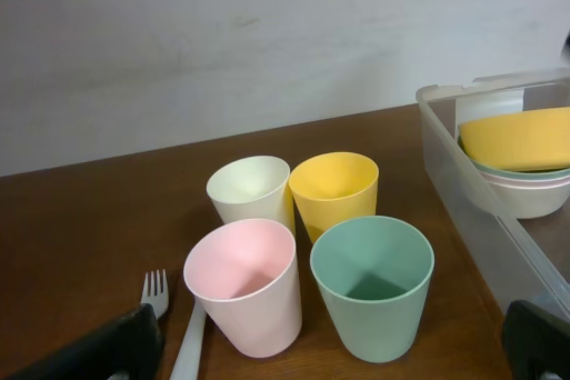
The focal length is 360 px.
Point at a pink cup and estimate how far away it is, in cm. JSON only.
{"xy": [241, 261], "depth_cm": 28.3}
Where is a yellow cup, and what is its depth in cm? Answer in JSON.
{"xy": [336, 177], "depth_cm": 34.6}
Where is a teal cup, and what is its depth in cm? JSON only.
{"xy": [372, 252], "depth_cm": 26.8}
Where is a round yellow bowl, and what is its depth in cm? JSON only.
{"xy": [536, 139], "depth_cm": 30.1}
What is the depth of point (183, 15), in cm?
50.4
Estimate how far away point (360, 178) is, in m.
0.332
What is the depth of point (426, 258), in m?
0.228
